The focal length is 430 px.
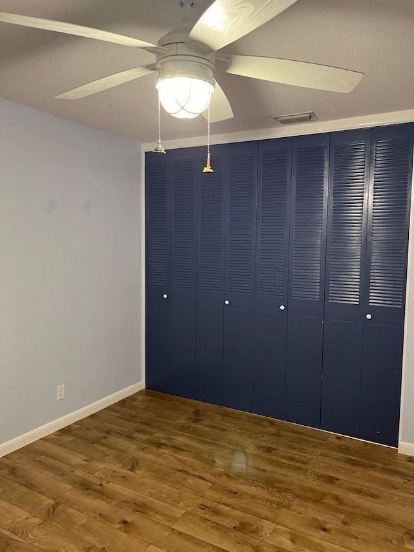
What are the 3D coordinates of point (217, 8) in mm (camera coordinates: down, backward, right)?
(-723, -1168, 29)

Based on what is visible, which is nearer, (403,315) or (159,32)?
(159,32)

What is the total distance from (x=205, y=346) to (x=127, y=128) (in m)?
1.92

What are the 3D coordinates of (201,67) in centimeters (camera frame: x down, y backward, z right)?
(-74, -152, -2)

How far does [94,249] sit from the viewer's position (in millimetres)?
3516

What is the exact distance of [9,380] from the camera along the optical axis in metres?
2.87

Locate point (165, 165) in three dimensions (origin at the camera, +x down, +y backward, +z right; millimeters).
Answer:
(-990, -3885, -376)

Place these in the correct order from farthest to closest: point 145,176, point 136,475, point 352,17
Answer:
point 145,176, point 136,475, point 352,17

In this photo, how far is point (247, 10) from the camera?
1174 mm

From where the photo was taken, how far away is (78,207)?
11.0 ft

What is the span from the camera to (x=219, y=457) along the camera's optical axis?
2.86 metres

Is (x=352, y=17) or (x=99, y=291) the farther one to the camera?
(x=99, y=291)

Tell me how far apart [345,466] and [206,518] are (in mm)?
1047

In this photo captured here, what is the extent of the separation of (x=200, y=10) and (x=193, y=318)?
8.58 feet

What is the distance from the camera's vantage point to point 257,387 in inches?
140

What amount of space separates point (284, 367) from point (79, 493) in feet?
5.67

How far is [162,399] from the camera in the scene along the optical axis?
3877 mm

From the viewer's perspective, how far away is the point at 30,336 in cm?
299

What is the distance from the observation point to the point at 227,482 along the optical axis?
2.58 m

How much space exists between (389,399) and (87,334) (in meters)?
2.33

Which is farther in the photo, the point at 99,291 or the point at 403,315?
the point at 99,291

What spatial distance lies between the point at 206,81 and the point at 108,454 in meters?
2.41

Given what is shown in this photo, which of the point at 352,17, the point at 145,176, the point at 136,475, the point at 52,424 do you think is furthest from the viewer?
the point at 145,176
